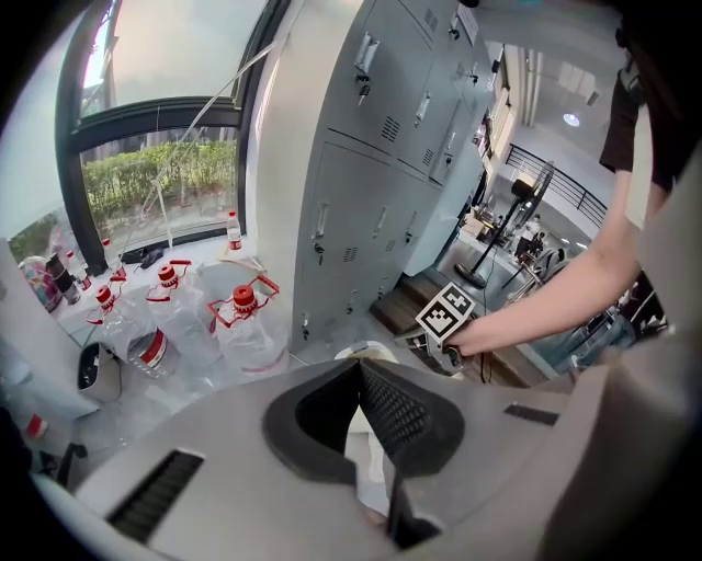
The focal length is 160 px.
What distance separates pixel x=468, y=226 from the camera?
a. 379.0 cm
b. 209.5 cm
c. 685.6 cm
a.
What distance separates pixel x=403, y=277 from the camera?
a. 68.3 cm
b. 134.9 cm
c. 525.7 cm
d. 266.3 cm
b.
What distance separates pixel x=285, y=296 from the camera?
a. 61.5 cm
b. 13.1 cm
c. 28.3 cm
a.
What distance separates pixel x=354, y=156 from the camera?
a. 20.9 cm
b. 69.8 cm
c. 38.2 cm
c.
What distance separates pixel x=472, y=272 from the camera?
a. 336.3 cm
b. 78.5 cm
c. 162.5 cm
c.
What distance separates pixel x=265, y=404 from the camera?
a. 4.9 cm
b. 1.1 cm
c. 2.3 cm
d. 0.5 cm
a.
